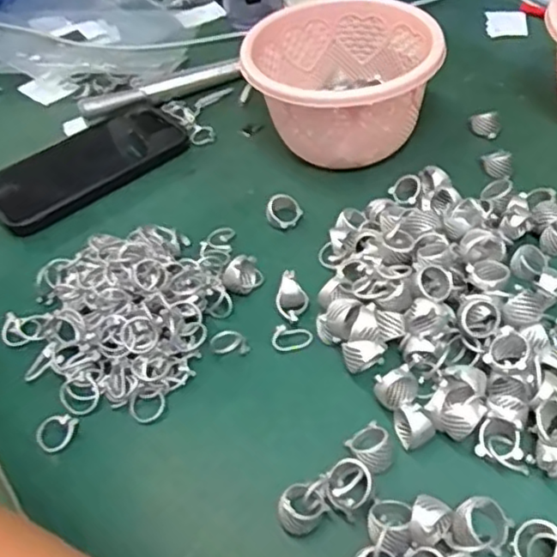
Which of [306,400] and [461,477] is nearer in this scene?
[461,477]

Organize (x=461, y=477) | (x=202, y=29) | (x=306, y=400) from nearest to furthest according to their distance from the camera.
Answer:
(x=461, y=477), (x=306, y=400), (x=202, y=29)

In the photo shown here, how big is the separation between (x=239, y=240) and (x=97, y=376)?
14.2 centimetres

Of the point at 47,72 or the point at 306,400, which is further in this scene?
the point at 47,72

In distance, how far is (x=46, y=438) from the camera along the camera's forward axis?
1.248 feet

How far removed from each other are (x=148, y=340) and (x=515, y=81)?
39.2 centimetres

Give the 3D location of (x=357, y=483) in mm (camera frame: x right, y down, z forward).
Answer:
(39, 101, 324)

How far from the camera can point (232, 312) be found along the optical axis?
0.429m

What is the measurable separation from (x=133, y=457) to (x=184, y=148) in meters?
0.281

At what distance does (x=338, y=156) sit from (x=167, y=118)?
17.3cm

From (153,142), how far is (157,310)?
0.204m

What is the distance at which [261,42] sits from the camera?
511mm

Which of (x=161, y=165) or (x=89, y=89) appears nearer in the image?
(x=161, y=165)

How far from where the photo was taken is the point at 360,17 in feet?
1.751

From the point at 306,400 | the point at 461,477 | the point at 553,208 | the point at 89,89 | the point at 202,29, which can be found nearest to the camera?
the point at 461,477

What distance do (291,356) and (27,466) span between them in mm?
158

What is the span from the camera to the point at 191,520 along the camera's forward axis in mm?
341

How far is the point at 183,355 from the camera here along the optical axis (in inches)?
15.72

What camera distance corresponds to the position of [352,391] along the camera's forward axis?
0.376 m

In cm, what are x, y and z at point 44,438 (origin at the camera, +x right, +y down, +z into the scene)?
(-13.0, 9.0, 38.0)

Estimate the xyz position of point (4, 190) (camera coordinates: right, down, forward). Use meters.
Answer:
(-0.213, -0.070, 0.528)

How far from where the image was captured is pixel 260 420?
1.226ft

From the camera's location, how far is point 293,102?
46.3 cm
